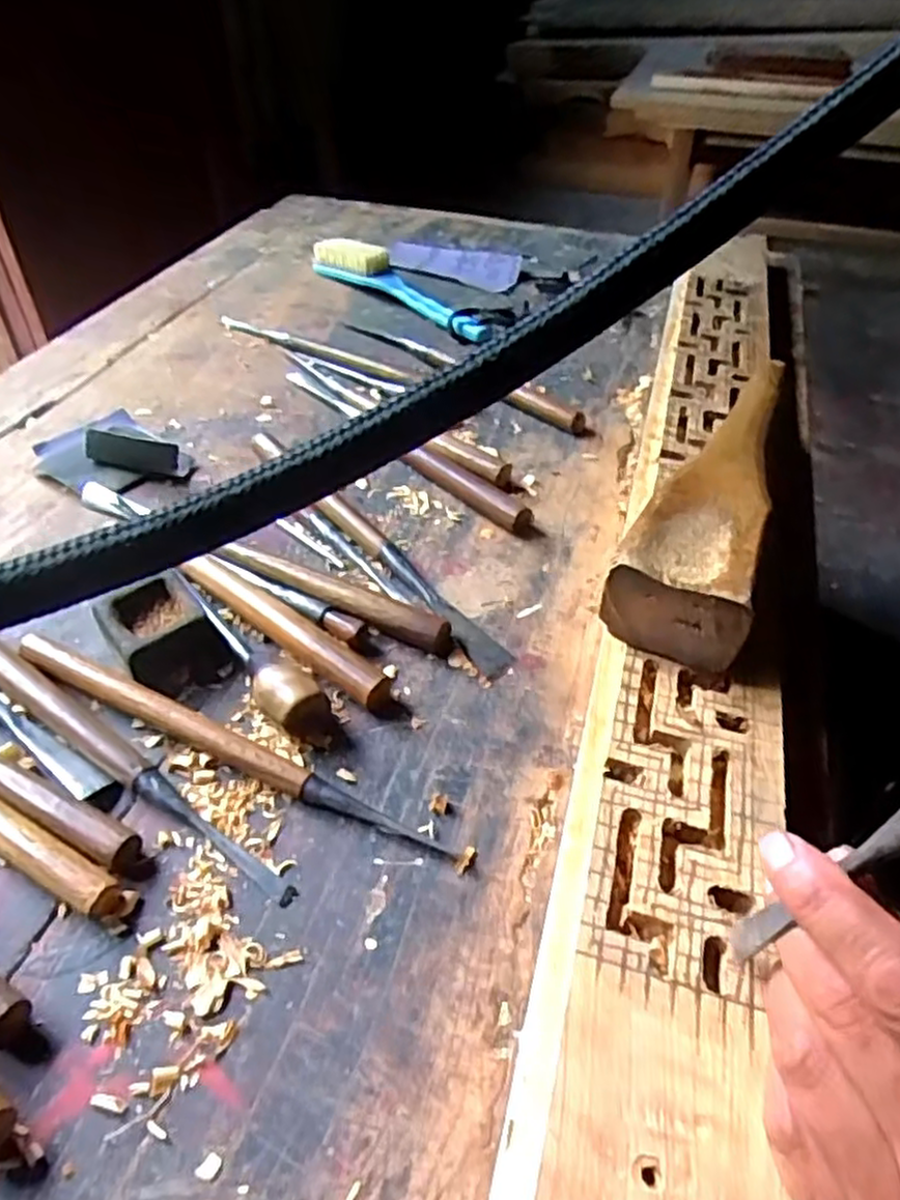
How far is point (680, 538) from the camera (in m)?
0.395
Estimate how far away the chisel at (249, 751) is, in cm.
34.4
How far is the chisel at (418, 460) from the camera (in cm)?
52.1
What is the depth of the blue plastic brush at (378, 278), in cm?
68.9
